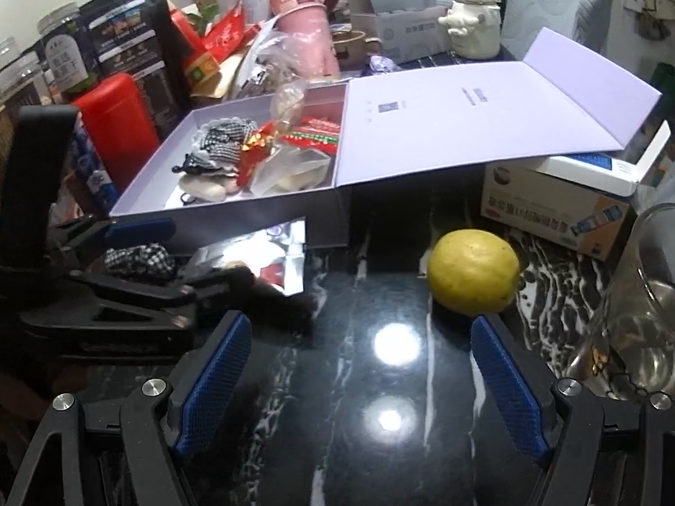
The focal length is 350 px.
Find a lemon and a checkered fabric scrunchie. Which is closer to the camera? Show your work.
Lemon: at (474, 278), depth ≈ 18.7 cm
Checkered fabric scrunchie: at (141, 258), depth ≈ 26.0 cm
Compare the depths: 18.7 < 26.0
Closer: lemon
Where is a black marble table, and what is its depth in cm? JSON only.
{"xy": [370, 428], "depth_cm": 17.2}
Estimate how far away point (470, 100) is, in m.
0.299
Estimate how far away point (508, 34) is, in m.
0.704
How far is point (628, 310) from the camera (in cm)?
10.5
